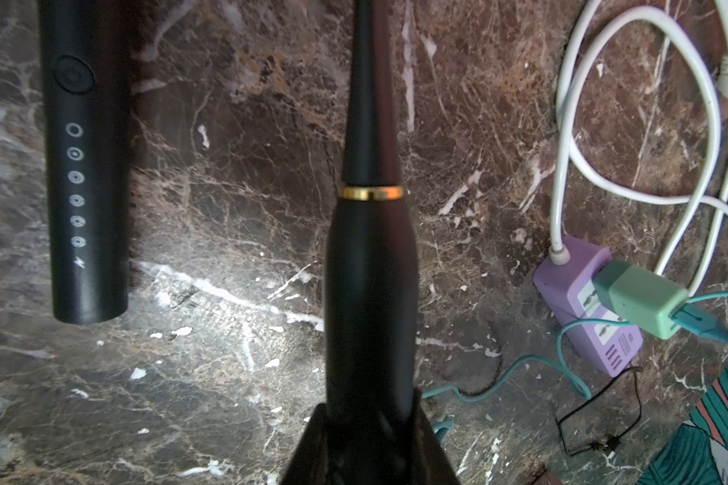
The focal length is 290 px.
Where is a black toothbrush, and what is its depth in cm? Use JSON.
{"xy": [84, 27], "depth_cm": 9.6}
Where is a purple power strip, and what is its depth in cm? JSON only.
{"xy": [608, 345], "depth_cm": 27.5}
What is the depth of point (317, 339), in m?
0.190
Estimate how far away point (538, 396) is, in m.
0.315
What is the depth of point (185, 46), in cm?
12.3
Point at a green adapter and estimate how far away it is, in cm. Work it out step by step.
Position in the image: (640, 295)
Endpoints: (627, 320), (652, 272)
Size in the image = √((652 - 627)² + (320 - 272)²) = 54 px
Actual size ≈ 3.7 cm
Distance = focal length · actual size / size in the image = 290 · 3.7 / 54 = 19.9 cm
